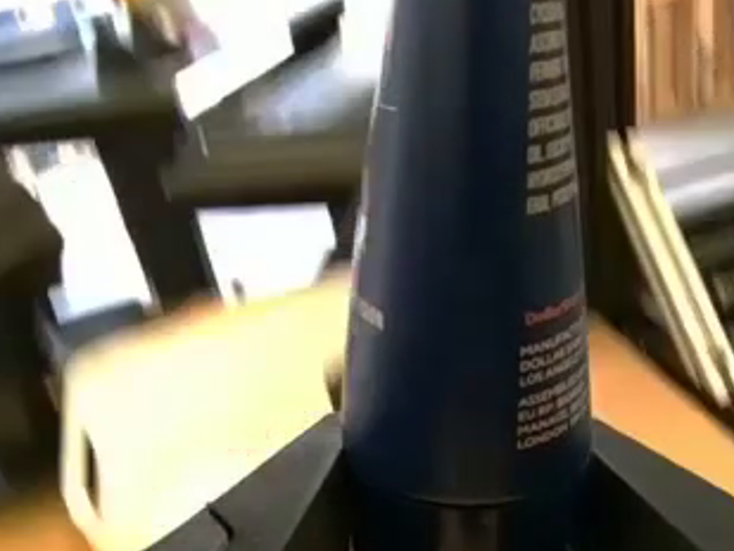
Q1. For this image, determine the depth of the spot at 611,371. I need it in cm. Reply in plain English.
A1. Looking through the camera, the spot at 611,371 is about 43.9 cm away.

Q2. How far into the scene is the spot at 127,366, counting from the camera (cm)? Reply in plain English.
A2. In this image, the depth of the spot at 127,366 is roughly 39.3 cm.

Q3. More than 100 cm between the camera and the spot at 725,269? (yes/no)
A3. no

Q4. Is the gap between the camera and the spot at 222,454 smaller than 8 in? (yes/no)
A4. no

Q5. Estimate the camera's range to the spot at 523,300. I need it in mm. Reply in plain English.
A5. Looking through the camera, the spot at 523,300 is about 78 mm away.

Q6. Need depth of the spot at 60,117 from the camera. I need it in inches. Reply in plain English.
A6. The spot at 60,117 sits 27.6 in from the camera.

